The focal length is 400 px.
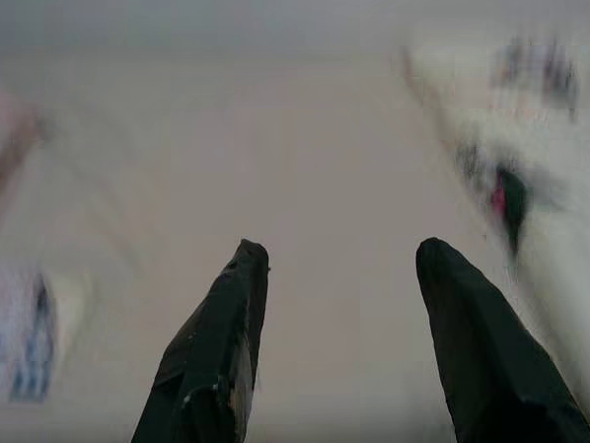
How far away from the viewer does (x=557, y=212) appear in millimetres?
534

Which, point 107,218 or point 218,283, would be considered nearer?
point 218,283

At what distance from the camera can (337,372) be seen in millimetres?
443

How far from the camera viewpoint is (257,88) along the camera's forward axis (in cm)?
84.1

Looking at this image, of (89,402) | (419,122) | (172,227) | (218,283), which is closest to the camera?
(218,283)

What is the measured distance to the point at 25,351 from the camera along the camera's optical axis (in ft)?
1.44

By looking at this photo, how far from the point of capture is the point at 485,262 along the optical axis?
540 millimetres

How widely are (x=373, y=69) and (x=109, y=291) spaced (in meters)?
0.71

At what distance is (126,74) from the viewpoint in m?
0.86

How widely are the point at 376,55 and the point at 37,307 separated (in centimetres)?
83.6

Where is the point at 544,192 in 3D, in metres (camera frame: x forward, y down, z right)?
(0.565, -0.040, 0.352)

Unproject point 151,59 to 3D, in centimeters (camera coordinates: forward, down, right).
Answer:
(90.6, -36.3, -32.2)

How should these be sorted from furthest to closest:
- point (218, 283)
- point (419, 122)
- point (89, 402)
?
point (419, 122)
point (89, 402)
point (218, 283)

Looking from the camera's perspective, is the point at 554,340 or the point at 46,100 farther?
the point at 46,100

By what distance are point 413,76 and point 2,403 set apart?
0.87 m

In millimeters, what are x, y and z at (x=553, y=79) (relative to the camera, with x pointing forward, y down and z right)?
(779, -277, 505)

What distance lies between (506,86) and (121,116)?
73.7 cm

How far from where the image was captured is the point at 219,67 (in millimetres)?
889

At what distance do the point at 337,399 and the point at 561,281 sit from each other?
320mm

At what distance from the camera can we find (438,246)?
0.10 meters

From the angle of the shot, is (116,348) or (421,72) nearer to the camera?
(116,348)

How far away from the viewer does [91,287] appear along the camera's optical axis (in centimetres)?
50.4

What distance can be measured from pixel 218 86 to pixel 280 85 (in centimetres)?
13.0
